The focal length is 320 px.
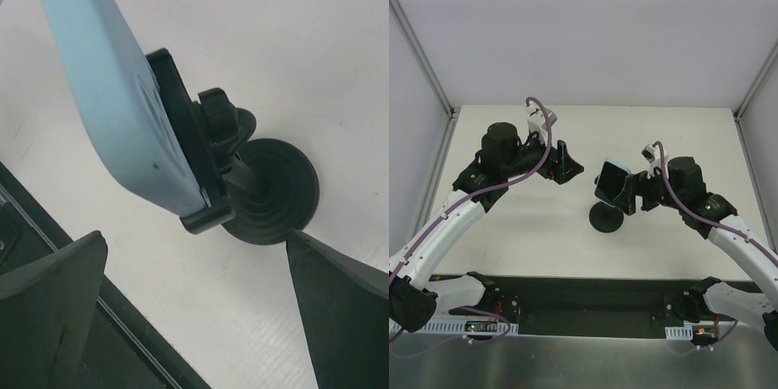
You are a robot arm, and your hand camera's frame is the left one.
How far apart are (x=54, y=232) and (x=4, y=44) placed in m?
0.356

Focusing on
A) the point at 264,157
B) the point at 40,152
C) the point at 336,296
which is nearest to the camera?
the point at 336,296

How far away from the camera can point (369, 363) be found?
0.252ft

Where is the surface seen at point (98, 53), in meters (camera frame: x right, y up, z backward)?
(-0.020, 0.029, -0.065)

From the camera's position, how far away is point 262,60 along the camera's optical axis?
35.5 cm

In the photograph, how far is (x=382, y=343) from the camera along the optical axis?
2.82 inches

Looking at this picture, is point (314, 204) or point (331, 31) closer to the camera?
point (314, 204)

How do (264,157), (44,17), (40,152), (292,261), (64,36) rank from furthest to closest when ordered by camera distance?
(44,17) > (40,152) > (264,157) > (292,261) > (64,36)

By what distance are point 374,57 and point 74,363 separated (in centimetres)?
35.5

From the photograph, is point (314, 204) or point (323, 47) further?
point (323, 47)

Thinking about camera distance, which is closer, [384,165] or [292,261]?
[292,261]

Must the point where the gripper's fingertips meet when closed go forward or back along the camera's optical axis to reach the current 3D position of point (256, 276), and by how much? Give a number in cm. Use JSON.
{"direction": "forward", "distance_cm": 17.5}

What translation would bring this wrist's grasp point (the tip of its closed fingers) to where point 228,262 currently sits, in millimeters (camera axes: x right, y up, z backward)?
(36, -53, -189)

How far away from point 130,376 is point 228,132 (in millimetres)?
330

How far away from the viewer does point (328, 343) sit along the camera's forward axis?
3.99 inches

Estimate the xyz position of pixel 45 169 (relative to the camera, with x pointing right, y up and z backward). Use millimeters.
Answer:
(-219, 37, -467)

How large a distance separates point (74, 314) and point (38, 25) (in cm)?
56.1

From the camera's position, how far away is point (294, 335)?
0.989 ft

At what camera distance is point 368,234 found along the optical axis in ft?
0.949

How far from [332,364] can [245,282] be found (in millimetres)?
233

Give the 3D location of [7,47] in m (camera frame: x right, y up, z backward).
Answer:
(-0.320, 0.252, -0.546)

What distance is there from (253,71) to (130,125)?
12.98 inches

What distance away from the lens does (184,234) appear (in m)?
0.364

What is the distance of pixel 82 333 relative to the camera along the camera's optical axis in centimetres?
11.8

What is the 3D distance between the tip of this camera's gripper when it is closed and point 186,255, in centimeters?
21.5

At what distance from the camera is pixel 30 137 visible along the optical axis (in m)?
0.490

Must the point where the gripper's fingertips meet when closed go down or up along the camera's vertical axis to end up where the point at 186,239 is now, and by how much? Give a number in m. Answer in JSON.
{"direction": "down", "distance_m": 0.032}
